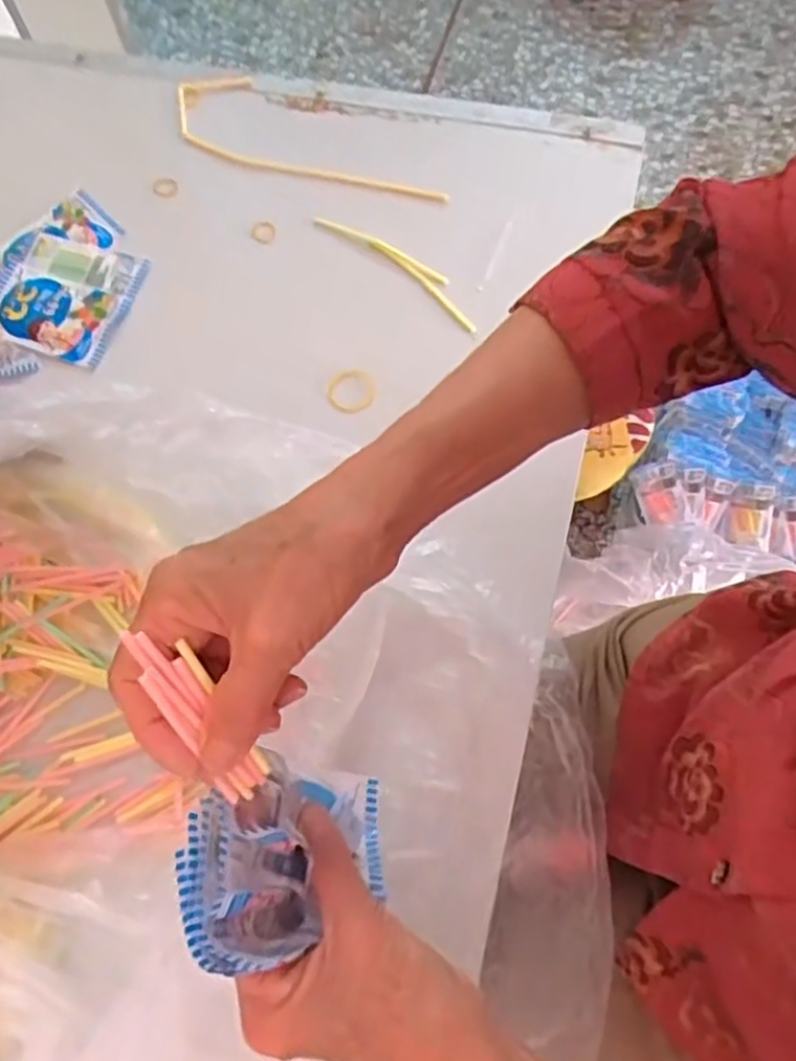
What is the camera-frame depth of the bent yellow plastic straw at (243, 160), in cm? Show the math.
Edge pixels: (178, 85), (446, 204)
Physical size across the view ≈ 25.8 cm
Size in the image = √((446 − 178)² + (204 − 85)²) = 293 px
Focal length ≈ 730 px
Distance = focal length × physical size ÷ size in the image = 730 × 25.8 ÷ 293 = 64.3 cm
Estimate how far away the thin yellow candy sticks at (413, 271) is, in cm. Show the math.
Edge pixels: (314, 217), (476, 331)
Physical size across the view ≈ 15.6 cm
Size in the image = √((476 − 314)² + (331 − 217)²) = 198 px
Distance = focal length × physical size ÷ size in the image = 730 × 15.6 ÷ 198 = 57.5 cm
